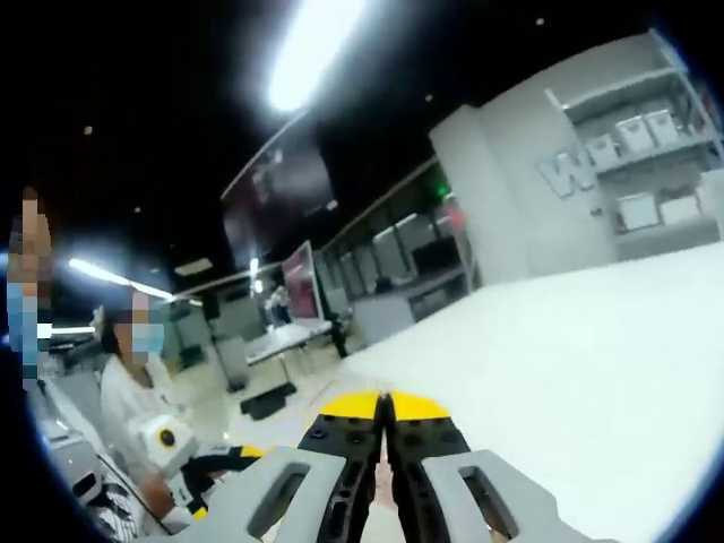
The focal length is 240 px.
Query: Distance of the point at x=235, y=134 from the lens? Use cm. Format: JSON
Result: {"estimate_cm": 187.5}
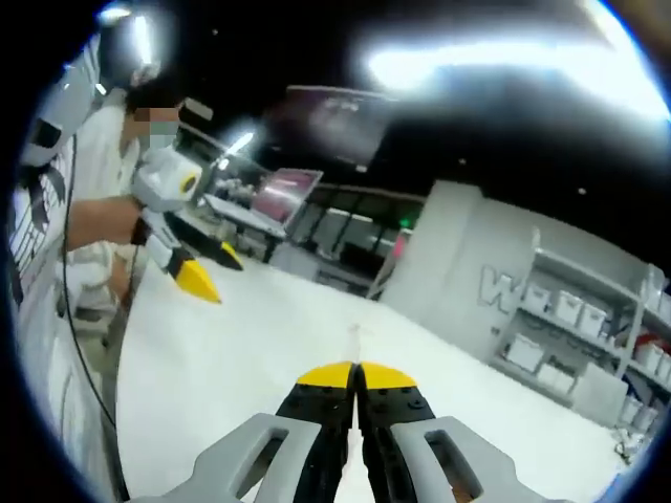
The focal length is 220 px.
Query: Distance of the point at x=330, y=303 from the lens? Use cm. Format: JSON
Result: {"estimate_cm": 70.8}
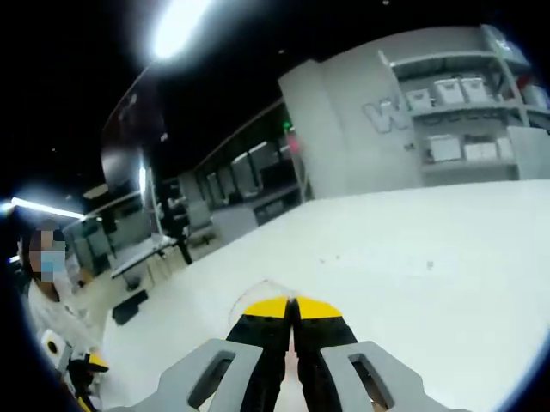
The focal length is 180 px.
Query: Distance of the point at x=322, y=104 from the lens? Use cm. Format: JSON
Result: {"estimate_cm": 243.3}
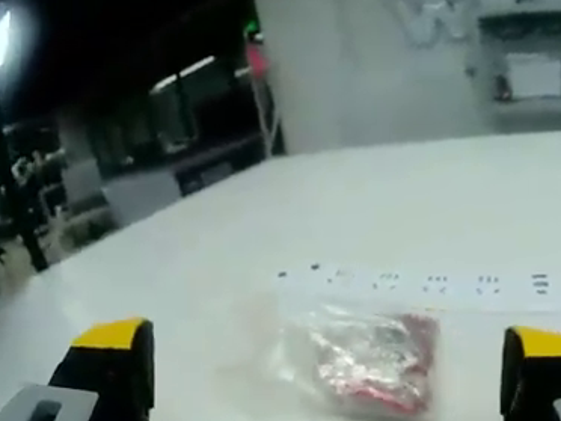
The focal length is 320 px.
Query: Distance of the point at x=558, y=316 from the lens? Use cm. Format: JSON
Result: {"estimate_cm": 14.1}
